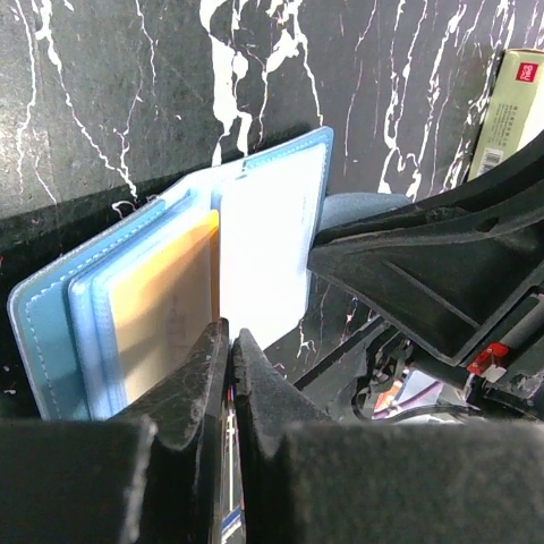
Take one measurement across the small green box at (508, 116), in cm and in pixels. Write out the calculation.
Actual span ≈ 2.9 cm
Endpoints: (487, 109), (524, 122)
Span in pixels = sqrt((524 - 487)^2 + (122 - 109)^2) = 39 px
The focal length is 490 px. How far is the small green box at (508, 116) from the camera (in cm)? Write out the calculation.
Depth = focal length * actual span / span in pixels = 490 * 2.9 / 39 = 36.4 cm
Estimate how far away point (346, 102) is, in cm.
22.5
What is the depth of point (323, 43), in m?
0.195
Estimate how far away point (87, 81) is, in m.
0.126
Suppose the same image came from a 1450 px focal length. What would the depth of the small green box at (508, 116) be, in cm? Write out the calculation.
Depth = focal length * actual span / span in pixels = 1450 * 2.9 / 39 = 107.8 cm
